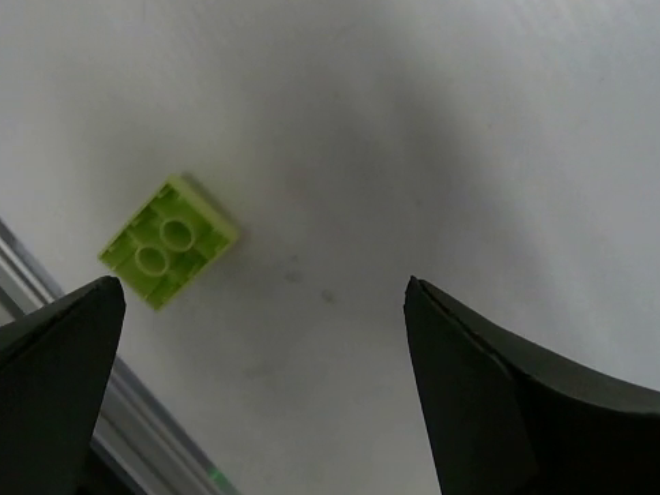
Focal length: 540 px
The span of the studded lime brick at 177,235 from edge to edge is 30mm.
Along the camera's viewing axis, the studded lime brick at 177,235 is 191mm out.
